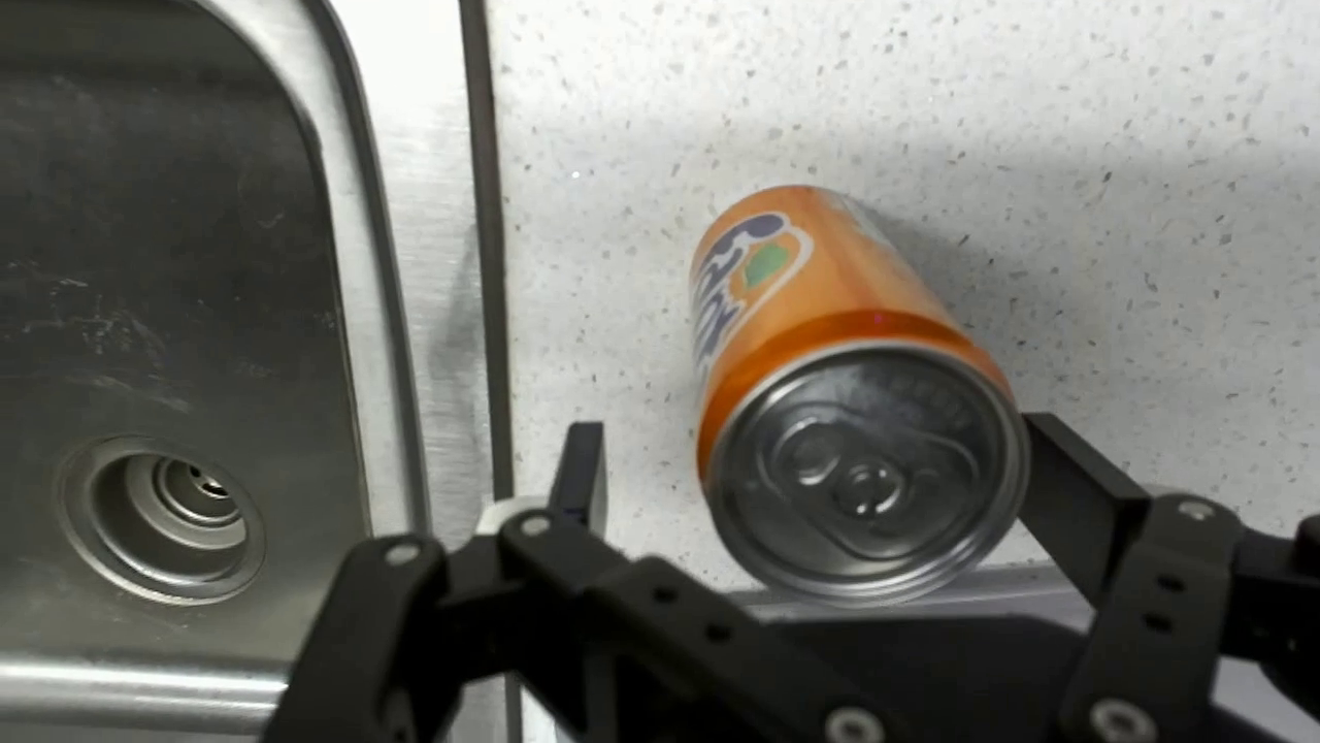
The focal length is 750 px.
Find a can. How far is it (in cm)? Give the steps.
Pixel: (863, 447)
Edges: (702, 400), (1009, 388)
Apparent size = sqrt((1009 - 702)^2 + (400 - 388)^2) = 307 px
Actual size: about 5.0 cm
Depth = focal length * actual size / apparent size = 750 * 5.0 / 307 = 12.2 cm
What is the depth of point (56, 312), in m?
0.370
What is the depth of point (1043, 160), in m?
0.204
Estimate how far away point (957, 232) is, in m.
0.213
